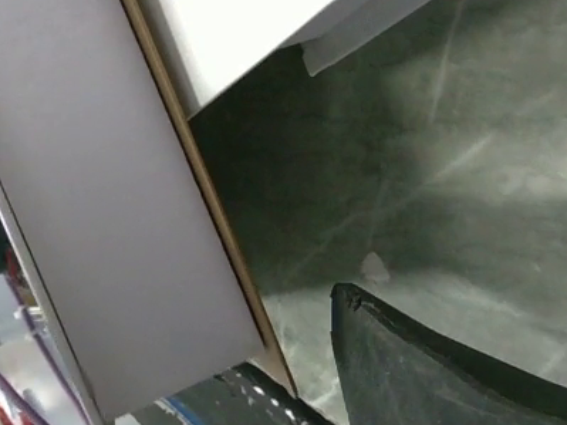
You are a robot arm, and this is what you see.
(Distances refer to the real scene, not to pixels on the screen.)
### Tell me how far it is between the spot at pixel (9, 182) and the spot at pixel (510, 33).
10.3 centimetres.

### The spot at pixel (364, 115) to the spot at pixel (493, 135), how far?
3.5 centimetres.

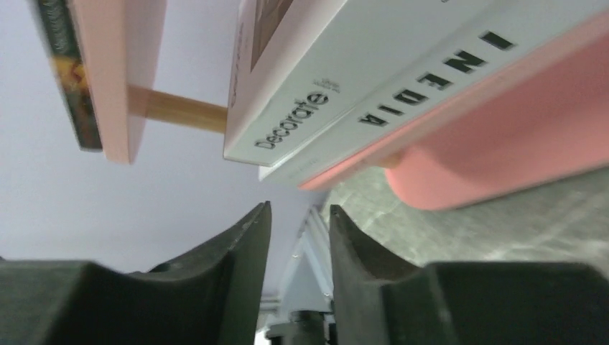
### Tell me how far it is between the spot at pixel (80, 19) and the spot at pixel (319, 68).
9.1 centimetres.

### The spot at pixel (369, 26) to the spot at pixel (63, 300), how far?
11.7 centimetres.

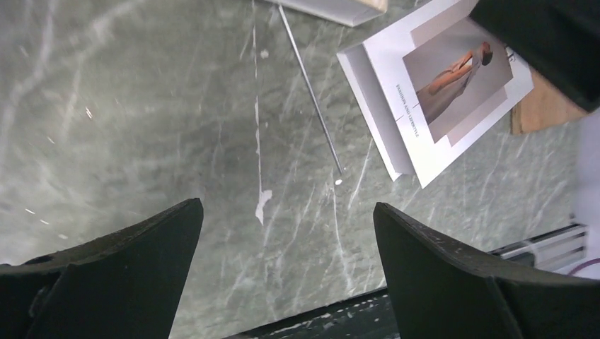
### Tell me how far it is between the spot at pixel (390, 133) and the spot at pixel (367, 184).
5.9 centimetres.

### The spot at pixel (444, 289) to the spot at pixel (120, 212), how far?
23.0 centimetres.

